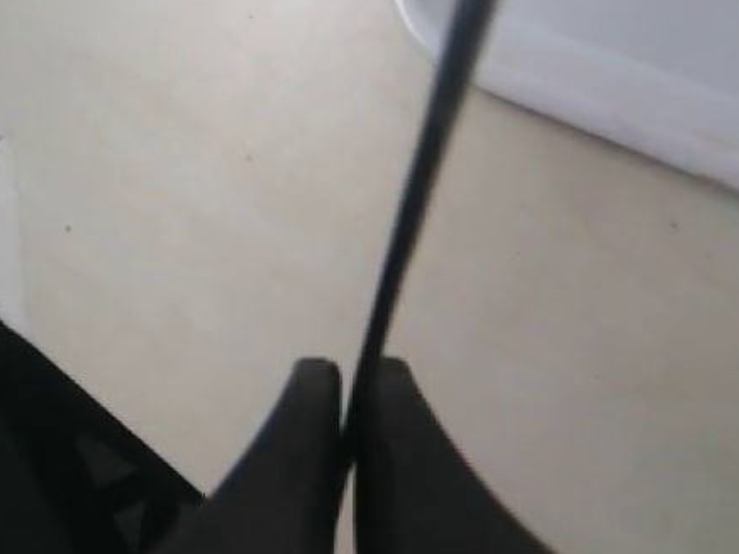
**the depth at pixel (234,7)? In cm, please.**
About 23.2 cm

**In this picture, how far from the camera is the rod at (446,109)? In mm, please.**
About 205 mm

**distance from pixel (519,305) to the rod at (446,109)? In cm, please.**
About 5.1 cm

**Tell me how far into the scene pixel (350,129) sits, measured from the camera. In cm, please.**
About 22.0 cm

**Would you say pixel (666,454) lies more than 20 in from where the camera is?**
No

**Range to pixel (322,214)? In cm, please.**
About 22.6 cm

